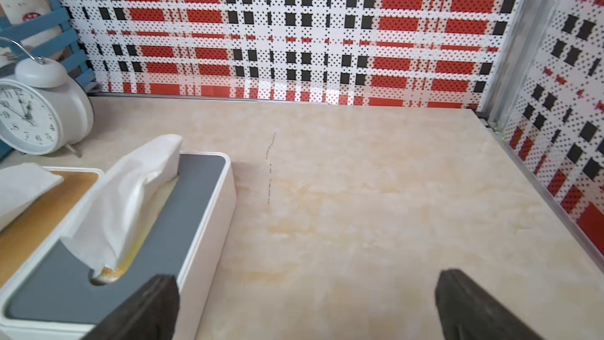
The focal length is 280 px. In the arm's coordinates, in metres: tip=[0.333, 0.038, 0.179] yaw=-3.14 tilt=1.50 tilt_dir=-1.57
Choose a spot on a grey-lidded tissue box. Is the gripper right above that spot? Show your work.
Grey-lidded tissue box: at (66, 290)
Going straight down, the gripper lands: below the image
Error right in the image ≈ -0.170 m
Error up in the image ≈ 0.062 m
Image right, in the arm's axes = (cos(yaw), sin(yaw)) = (cos(-3.14), sin(-3.14)) = (-1.000, -0.002)
Image up, in the arm's axes = (-sin(yaw), cos(yaw)) = (0.002, -1.000)
Move = error right * image right + error up * image up = -0.170 * (-1.000, -0.002) + 0.062 * (0.002, -1.000) = (0.170, -0.062) m
Goal = tip + move = (0.333, 0.038) + (0.170, -0.062) = (0.503, -0.024) m
Distance to move = sqrt(0.170^2 + (-0.062)^2) = 0.181 m
Lined up (within 0.02 m)? 0.181 >= 0.02, so no
